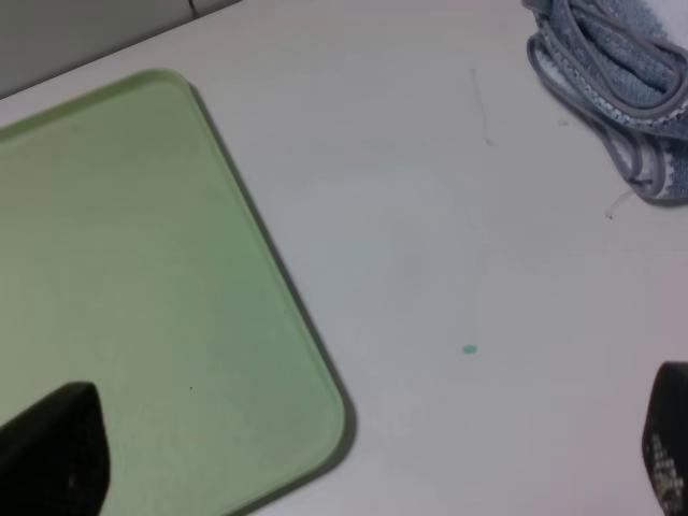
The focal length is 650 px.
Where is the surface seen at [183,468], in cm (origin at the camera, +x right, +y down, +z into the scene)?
(-10.2, 12.6, 40.3)

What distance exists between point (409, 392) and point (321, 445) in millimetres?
64

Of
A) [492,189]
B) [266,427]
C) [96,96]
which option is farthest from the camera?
[96,96]

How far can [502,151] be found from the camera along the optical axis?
0.495m

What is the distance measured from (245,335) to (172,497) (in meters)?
0.109

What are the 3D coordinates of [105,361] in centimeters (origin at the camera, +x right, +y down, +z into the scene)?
(-16.6, 6.8, 44.7)

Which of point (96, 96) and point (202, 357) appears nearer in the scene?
point (202, 357)

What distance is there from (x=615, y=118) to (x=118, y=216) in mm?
361

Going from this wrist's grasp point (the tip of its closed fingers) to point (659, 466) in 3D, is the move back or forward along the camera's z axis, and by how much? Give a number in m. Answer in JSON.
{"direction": "back", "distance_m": 0.029}

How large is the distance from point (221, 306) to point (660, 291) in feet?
0.963

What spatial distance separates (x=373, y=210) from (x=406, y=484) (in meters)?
0.196

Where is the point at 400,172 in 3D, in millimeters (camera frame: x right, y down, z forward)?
(39, -69, 497)

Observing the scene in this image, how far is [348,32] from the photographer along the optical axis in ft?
1.892

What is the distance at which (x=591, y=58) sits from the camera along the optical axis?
439mm

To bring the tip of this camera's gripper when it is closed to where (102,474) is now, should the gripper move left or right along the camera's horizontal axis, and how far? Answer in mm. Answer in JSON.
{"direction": "left", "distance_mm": 38}

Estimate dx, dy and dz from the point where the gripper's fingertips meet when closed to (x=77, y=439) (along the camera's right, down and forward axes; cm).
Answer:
(-4.3, -0.4, -2.6)

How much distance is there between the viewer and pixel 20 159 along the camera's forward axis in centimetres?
54.3

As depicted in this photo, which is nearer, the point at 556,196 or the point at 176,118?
the point at 556,196

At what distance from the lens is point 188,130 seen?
53.9cm

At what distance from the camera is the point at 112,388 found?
0.437 m

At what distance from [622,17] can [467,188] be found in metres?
0.154

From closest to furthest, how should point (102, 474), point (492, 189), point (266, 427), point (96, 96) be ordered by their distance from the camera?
point (102, 474)
point (266, 427)
point (492, 189)
point (96, 96)

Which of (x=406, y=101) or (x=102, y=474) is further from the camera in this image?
(x=406, y=101)

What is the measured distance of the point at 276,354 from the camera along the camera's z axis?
43.4 cm

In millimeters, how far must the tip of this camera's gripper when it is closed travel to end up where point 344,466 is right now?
290

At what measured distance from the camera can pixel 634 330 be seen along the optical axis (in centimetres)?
41.9

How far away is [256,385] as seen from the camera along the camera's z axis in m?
0.426
